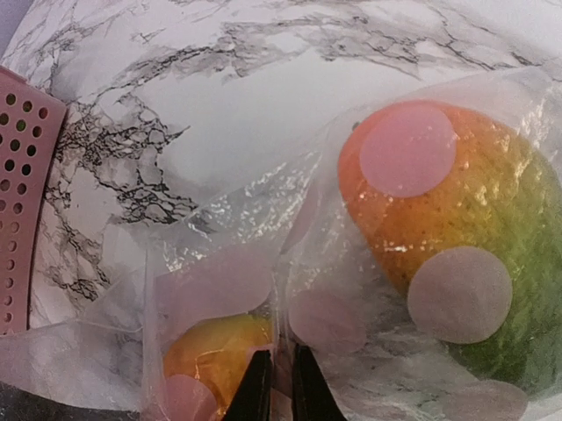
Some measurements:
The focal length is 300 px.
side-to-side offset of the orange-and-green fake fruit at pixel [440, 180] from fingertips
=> right by 1.6 inches
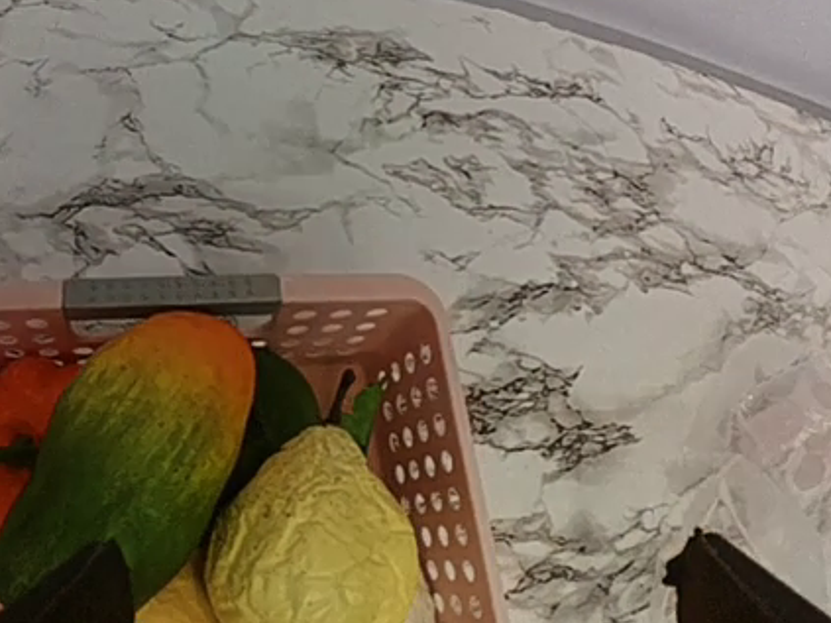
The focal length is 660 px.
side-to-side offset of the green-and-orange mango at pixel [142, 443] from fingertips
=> left by 3.0 inches
